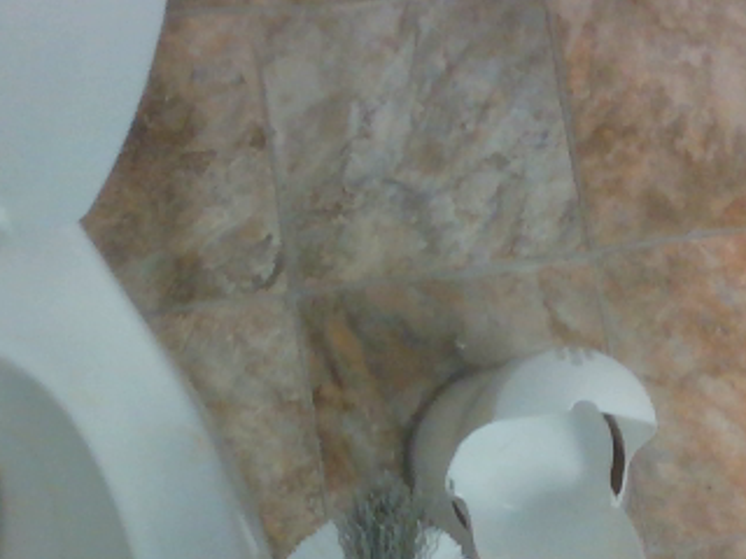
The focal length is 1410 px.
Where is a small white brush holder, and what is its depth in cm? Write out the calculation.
Location: (521, 453)
Edge pixels: (418, 489), (623, 501)
Size in pixels = sqrt((623 - 418)^2 + (501 - 489)^2) = 205 px
Physical size ≈ 12.8 cm
Distance = focal length * physical size / size in pixels = 1410 * 12.8 / 205 = 88.0 cm
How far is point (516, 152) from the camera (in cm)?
95.5
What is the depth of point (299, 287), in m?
0.941
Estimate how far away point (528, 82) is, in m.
0.963
